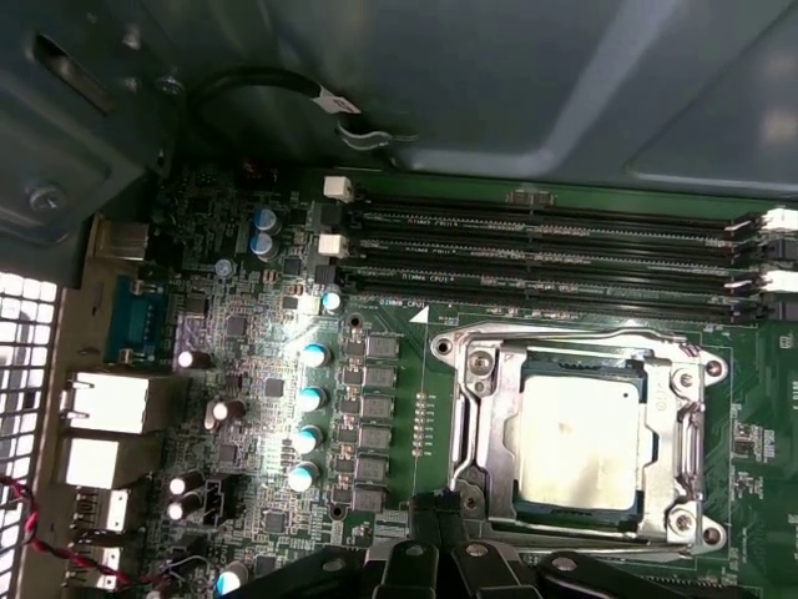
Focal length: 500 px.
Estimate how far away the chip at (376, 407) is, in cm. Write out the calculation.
True size ≈ 1.1 cm
Endpoints: (360, 407), (392, 407)
Apparent size = 392 - 360 = 32 px
Depth = focal length · true size / apparent size = 500 · 1.1 / 32 = 17.2 cm
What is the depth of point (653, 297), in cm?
17.3
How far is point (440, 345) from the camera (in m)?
0.17
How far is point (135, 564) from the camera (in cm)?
16.6
